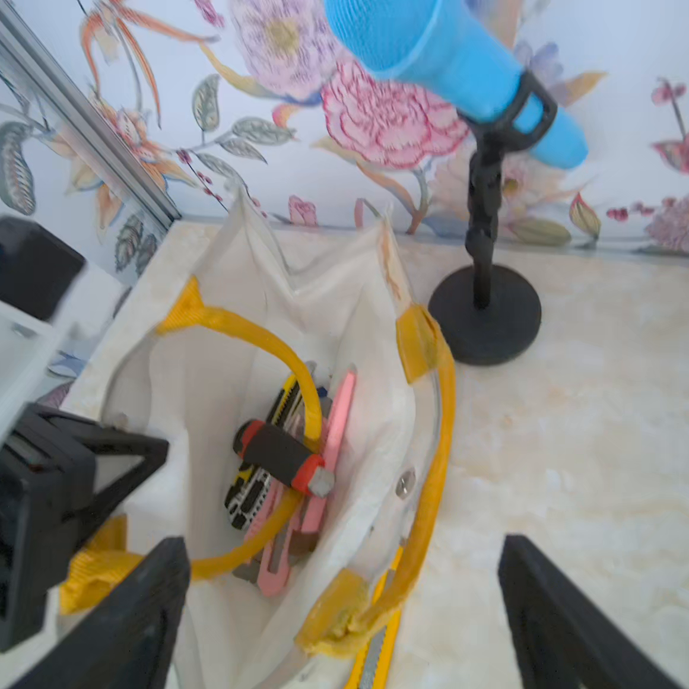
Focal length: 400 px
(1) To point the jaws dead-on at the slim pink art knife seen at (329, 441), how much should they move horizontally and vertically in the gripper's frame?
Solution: Left: 13mm / down: 130mm
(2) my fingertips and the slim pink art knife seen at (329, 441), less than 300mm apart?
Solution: Yes
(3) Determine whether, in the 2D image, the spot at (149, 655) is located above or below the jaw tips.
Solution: Below
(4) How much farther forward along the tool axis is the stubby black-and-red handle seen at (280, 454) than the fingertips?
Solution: 199mm
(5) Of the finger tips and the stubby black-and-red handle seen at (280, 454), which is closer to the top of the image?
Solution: The stubby black-and-red handle seen at (280, 454)
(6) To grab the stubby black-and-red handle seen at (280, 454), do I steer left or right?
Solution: Left
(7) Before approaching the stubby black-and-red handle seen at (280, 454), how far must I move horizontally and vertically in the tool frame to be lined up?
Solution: Left: 55mm / down: 144mm
